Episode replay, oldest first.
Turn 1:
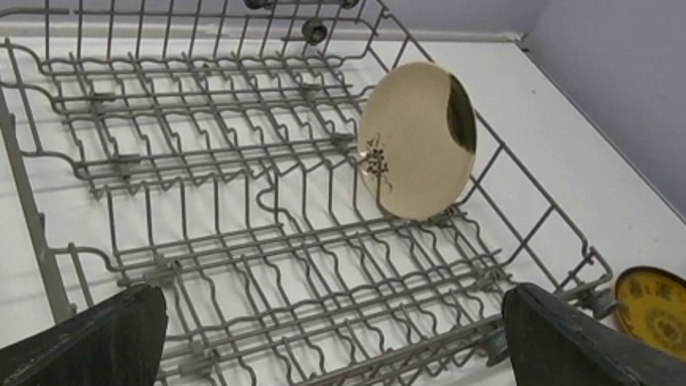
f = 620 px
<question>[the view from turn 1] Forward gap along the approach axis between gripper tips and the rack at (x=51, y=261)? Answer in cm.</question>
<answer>roughly 13.6 cm</answer>
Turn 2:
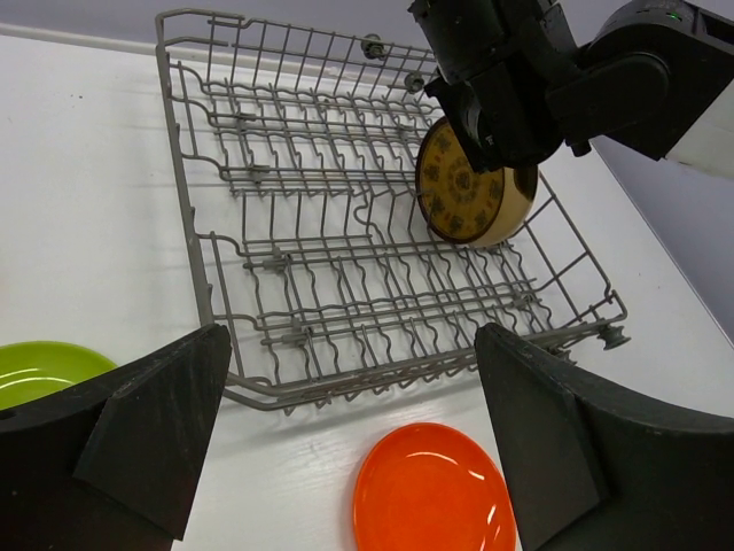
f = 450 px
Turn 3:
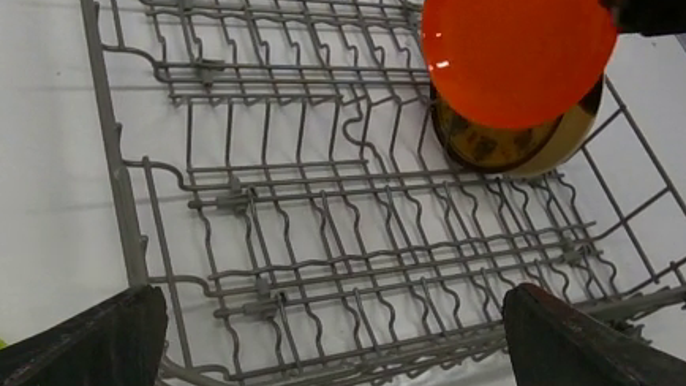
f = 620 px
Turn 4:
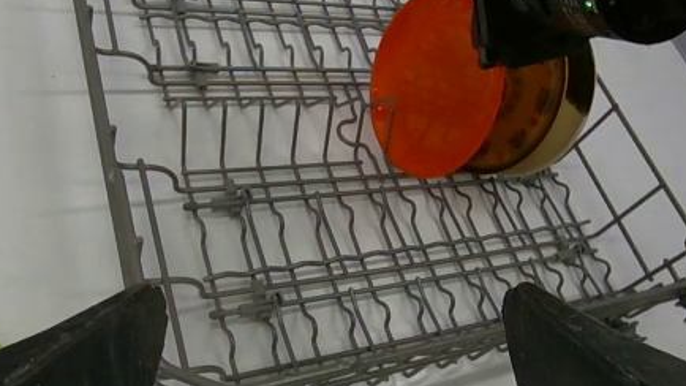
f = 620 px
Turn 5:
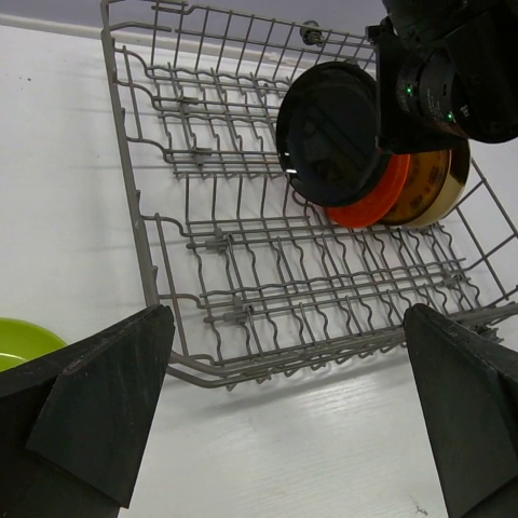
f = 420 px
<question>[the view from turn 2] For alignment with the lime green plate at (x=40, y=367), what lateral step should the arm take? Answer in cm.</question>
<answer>23.9 cm left</answer>
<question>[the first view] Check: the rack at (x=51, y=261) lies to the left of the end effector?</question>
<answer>yes</answer>
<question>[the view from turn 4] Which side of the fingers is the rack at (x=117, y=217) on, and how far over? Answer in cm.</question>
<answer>12.5 cm left</answer>
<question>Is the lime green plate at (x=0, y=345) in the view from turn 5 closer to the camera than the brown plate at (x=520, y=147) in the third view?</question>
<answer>yes</answer>
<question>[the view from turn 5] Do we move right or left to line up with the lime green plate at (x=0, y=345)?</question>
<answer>left</answer>
